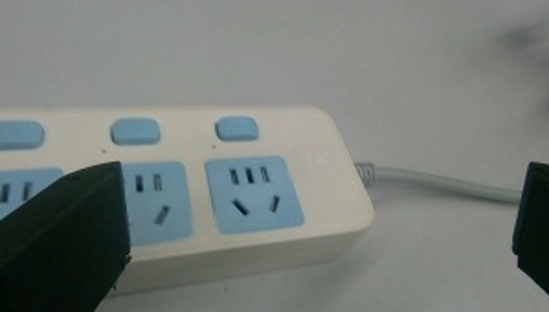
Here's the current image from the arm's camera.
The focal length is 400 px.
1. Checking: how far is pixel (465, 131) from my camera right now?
Approx. 10.4 in
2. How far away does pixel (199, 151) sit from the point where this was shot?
Approx. 6.6 in
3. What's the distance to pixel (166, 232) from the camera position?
Approx. 5.6 in
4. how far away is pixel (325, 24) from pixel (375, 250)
Approx. 7.5 in
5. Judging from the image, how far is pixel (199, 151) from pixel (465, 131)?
Approx. 7.4 in
